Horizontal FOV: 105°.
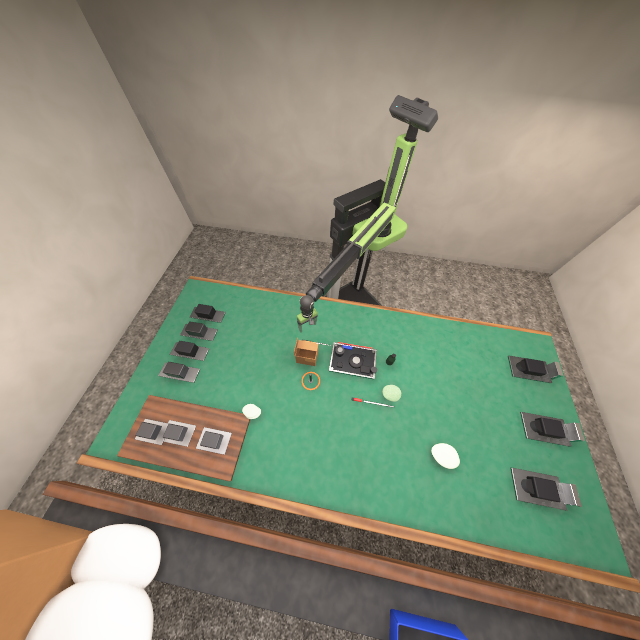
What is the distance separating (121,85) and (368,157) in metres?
2.447

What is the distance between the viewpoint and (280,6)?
1.736m

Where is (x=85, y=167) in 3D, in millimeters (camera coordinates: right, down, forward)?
(-1996, -1298, 2079)

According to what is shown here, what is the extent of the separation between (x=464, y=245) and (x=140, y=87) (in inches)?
151.34

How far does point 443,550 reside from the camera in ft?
6.038

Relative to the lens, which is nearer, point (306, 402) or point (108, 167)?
point (306, 402)

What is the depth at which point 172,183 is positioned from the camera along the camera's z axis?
312.7 centimetres

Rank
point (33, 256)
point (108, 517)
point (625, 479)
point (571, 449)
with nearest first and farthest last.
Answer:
point (108, 517)
point (571, 449)
point (33, 256)
point (625, 479)

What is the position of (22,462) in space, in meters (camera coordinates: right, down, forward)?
(-2.407, 1.153, 1.976)

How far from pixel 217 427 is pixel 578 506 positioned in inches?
83.03

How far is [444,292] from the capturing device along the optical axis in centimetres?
307.3

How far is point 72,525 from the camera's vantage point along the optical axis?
125.7 centimetres

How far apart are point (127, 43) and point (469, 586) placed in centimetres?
431.5

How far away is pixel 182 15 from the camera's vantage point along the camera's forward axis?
1.859m

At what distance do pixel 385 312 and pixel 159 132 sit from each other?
3.048 metres

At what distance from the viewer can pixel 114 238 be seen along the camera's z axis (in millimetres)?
2434

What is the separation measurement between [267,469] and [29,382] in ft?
6.873

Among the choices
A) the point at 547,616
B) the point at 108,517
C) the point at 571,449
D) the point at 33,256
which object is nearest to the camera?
the point at 547,616

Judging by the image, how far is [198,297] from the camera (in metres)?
2.032

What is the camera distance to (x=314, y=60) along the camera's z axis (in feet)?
6.359

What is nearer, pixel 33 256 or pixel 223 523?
pixel 223 523

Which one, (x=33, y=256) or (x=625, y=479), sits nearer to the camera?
(x=33, y=256)

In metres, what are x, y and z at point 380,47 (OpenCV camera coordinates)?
(0.450, -2.026, 1.816)
